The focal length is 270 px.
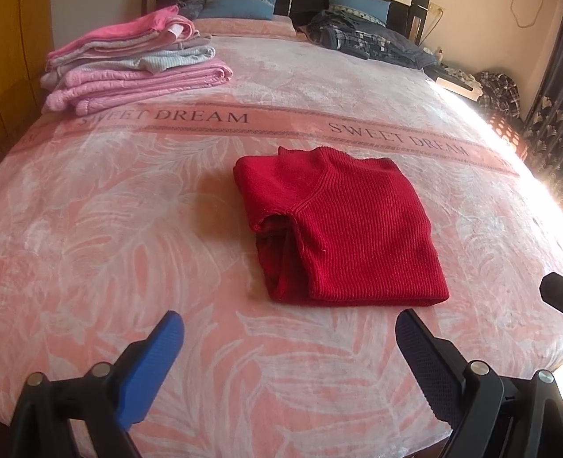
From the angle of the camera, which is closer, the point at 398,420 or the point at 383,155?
the point at 398,420

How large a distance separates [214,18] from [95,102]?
1.01 m

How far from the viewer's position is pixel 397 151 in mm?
527

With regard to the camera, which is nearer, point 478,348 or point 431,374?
point 431,374

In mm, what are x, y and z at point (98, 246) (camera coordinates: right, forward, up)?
(-233, 290, -21)

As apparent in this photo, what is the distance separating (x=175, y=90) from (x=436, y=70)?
1754mm

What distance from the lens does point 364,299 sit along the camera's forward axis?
27.9 centimetres

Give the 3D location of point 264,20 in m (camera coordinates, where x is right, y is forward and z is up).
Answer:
(-0.100, 1.138, 1.118)

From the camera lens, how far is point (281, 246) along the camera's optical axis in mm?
316

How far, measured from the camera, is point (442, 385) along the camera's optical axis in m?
0.07

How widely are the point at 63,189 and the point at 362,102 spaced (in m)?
0.74

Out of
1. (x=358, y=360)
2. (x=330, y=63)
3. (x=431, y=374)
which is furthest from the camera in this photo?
(x=330, y=63)

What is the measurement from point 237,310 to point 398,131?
572 mm

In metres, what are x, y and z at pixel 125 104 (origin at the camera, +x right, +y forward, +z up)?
(-0.379, 0.532, 0.304)

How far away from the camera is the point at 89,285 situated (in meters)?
0.26

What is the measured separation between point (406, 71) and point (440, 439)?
4.902 ft

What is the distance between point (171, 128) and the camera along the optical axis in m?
0.48

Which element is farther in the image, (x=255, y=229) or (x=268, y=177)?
(x=268, y=177)

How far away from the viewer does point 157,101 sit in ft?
1.80

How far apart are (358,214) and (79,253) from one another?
0.36 metres

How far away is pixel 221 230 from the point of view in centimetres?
33.4

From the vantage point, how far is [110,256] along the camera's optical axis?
11.21 inches

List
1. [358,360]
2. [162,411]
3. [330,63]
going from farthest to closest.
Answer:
[330,63], [358,360], [162,411]
